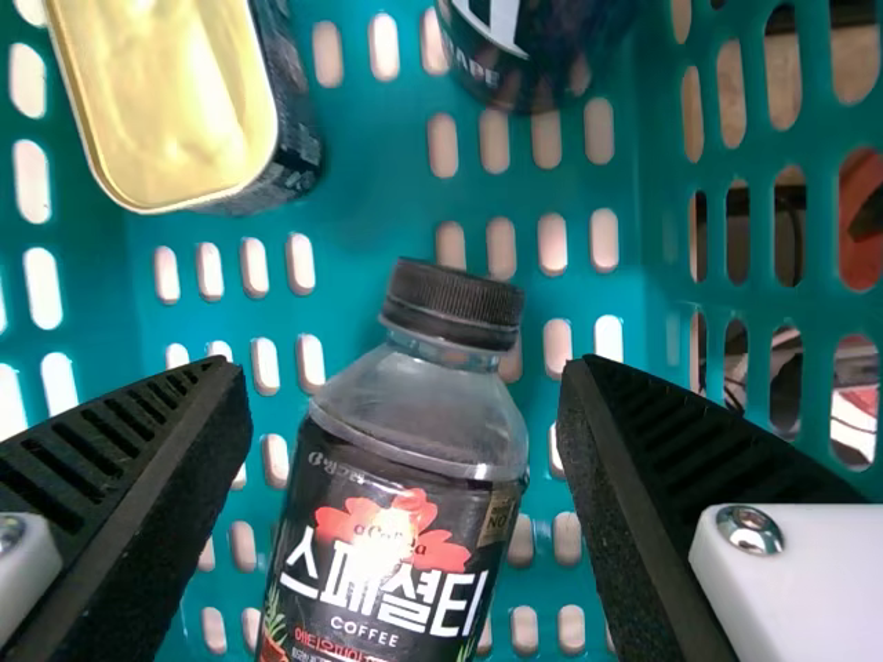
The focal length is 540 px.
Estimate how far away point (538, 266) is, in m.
0.192
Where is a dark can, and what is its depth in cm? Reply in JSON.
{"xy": [526, 55], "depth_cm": 12.8}
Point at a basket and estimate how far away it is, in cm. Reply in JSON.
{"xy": [581, 213], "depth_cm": 18.8}
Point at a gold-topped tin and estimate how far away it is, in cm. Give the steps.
Location: (167, 82)
Endpoints: (76, 114), (265, 68)
Size in the image = sqrt((265 - 76)**2 + (114 - 68)**2) = 195 px
True size ~ 5.4 cm
Distance = focal length * true size / size in the image = 540 * 5.4 / 195 = 15.0 cm
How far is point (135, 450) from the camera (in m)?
0.087
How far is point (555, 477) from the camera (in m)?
0.201
